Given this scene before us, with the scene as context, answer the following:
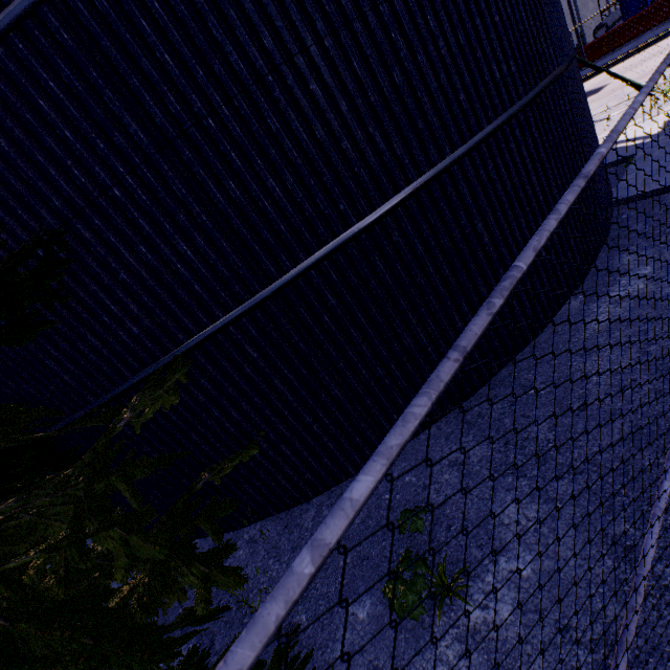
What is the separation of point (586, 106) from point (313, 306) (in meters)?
6.69

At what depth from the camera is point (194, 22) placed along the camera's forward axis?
3.05m

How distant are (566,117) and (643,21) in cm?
2756

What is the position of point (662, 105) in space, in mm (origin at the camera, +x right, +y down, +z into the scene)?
(9705, -6817, 9938)

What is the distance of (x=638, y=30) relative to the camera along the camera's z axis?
21422 mm

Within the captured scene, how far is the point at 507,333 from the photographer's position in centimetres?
494

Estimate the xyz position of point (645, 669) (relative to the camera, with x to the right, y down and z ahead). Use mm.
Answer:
(2023, 2180, 2184)

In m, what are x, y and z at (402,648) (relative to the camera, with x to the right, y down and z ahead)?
(0.60, 2.81, 3.00)

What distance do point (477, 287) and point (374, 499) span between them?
319cm

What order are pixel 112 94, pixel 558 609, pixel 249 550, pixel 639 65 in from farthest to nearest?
pixel 639 65, pixel 249 550, pixel 112 94, pixel 558 609

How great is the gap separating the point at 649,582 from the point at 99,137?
5928 millimetres

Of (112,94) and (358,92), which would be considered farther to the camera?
(358,92)

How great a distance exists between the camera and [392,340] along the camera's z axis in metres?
4.39

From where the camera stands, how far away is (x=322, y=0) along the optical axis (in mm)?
3301

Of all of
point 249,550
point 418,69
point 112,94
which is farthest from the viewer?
point 249,550

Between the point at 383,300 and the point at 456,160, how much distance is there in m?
1.92

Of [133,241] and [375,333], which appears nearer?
[133,241]

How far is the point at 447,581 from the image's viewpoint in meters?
3.14

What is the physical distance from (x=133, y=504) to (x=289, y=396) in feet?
6.52

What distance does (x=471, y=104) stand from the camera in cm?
413

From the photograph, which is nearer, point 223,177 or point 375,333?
point 223,177

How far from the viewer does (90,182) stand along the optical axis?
10.9ft

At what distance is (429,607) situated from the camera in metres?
3.13
